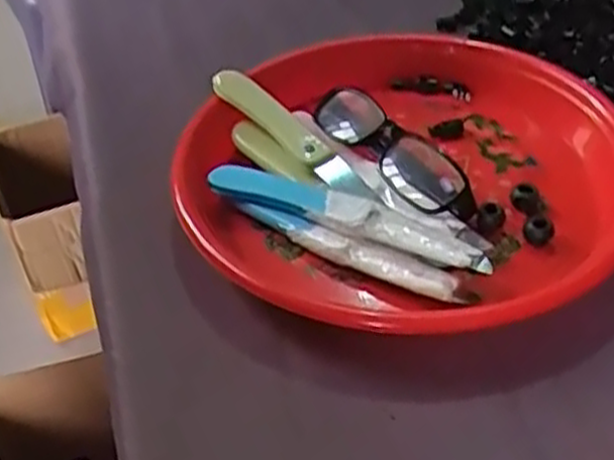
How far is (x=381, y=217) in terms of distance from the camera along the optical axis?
40.9cm

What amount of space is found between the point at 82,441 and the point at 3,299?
1.19 m

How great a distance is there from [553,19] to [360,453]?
0.37 m

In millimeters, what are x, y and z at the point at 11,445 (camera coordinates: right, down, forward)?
(-271, 198, 720)

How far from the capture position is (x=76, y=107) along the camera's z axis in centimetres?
57.9

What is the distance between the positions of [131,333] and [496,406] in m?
0.18

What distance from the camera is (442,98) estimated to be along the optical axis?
20.82 inches

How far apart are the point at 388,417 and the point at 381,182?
0.14m

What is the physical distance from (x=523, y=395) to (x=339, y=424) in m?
0.08

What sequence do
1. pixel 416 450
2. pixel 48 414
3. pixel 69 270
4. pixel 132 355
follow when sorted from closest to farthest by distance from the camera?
pixel 416 450 < pixel 132 355 < pixel 48 414 < pixel 69 270

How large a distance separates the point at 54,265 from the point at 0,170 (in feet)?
0.75

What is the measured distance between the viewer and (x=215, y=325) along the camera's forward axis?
39.3cm

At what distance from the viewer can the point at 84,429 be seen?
74.2 cm

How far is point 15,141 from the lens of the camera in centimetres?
110.0

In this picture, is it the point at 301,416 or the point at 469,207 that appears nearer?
the point at 301,416

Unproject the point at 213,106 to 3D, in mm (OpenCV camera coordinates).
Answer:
(-58, -77, 490)

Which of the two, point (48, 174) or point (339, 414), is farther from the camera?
point (48, 174)

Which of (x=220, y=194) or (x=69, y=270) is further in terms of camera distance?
(x=69, y=270)

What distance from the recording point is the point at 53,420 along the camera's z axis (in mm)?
723

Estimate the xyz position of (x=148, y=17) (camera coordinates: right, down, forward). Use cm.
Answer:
(-15.9, -21.4, 79.5)

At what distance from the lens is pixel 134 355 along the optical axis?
39.0 cm

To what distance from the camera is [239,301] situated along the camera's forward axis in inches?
15.92

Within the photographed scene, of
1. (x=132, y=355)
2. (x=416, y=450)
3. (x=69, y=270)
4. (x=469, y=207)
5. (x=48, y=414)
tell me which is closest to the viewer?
(x=416, y=450)
